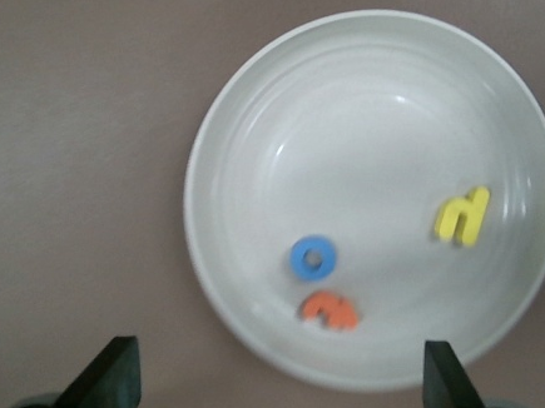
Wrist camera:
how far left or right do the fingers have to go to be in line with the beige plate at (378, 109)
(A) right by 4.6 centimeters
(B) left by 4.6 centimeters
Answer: A
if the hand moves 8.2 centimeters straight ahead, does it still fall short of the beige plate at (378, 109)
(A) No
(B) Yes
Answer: B
